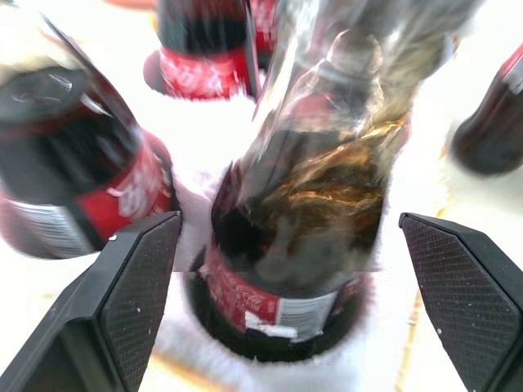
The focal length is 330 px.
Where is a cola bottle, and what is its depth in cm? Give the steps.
Position in the image: (207, 52)
Edge pixels: (160, 51), (254, 46)
Apparent size = sqrt((254 - 160)^2 + (51 - 46)^2) = 94 px
Actual size: about 4.7 cm
Depth = focal length * actual size / apparent size = 330 * 4.7 / 94 = 16.5 cm
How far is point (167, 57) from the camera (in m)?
0.157
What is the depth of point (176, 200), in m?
0.137
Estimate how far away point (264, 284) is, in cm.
9.6
